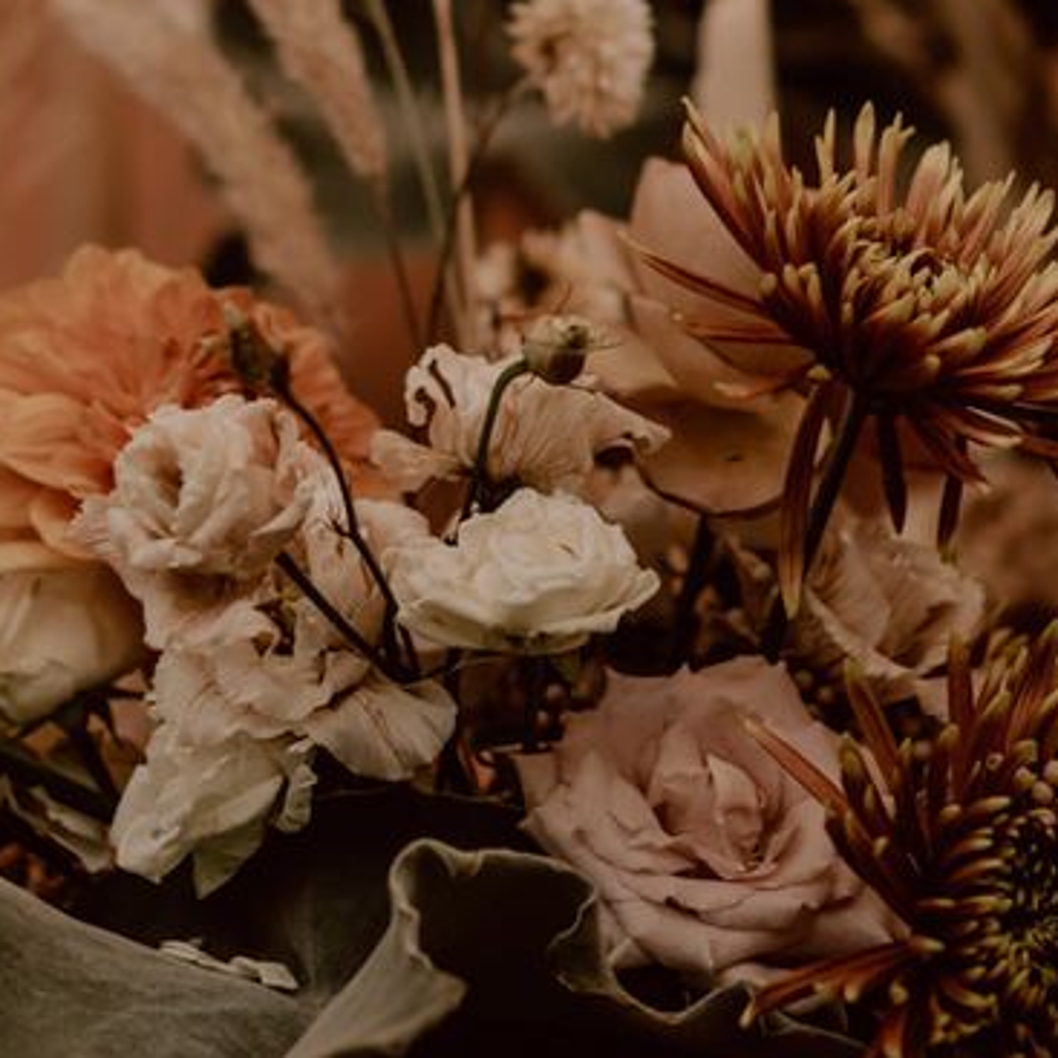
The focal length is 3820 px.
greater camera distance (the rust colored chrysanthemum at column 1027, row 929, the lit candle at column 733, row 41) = the lit candle
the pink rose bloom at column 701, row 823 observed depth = 30.7 inches
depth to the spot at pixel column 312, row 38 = 34.6 inches
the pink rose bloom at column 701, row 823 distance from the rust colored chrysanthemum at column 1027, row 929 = 2.7 inches
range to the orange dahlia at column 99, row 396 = 31.8 inches
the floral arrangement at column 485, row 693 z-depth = 32.9 inches
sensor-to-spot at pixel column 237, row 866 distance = 31.1 inches
